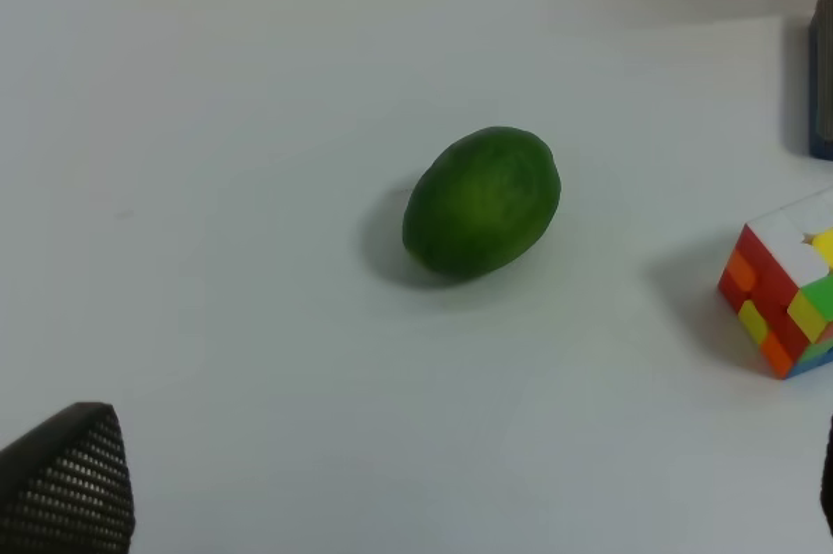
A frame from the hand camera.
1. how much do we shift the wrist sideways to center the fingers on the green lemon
Right by 0.7 inches
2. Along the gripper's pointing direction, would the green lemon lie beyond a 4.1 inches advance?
Yes
